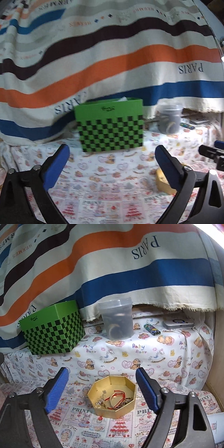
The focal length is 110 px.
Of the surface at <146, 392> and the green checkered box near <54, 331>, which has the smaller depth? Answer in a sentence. Comparing how far the surface at <146, 392> and the green checkered box near <54, 331> are from the camera, the nearer is the surface at <146, 392>.
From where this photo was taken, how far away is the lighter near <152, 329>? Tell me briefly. The depth of the lighter near <152, 329> is 27.7 cm.
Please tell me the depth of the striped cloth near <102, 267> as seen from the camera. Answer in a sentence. The camera's distance to the striped cloth near <102, 267> comes out to 23.8 cm.
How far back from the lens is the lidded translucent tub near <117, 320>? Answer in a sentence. The estimated depth of the lidded translucent tub near <117, 320> from the camera is 25.9 cm.
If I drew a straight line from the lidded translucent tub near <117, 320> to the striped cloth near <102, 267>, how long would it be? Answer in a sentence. A straight line from the lidded translucent tub near <117, 320> to the striped cloth near <102, 267> would be 15.1 cm long.
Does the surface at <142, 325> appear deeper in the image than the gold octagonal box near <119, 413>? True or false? true
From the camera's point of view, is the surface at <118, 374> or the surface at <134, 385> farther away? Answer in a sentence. Seen from the camera, of the surface at <134, 385> and the surface at <118, 374> the further one is the surface at <118, 374>.
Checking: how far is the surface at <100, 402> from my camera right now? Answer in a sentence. The z-distance from the camera to the surface at <100, 402> is 24.5 cm.
